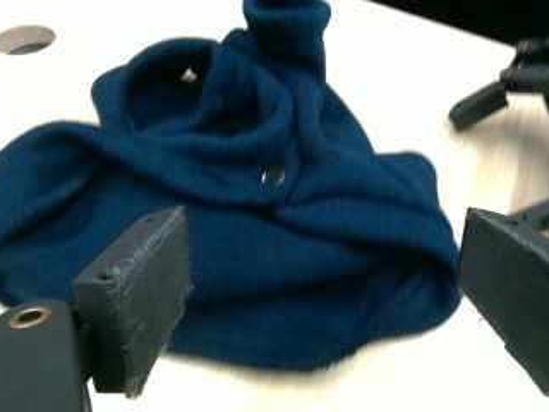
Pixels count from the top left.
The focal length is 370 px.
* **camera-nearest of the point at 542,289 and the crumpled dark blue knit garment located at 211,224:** point at 542,289
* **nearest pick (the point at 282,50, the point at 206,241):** point at 206,241
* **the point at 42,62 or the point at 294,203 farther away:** point at 42,62
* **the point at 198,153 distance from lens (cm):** 18
